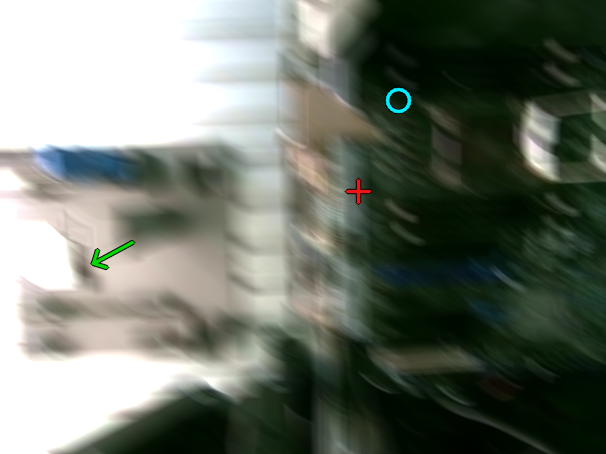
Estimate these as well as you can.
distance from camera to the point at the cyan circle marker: 39.0 cm.
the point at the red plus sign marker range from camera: 39.6 cm.
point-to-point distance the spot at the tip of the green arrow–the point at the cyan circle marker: 32.2 cm.
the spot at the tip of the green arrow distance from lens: 40.4 cm.
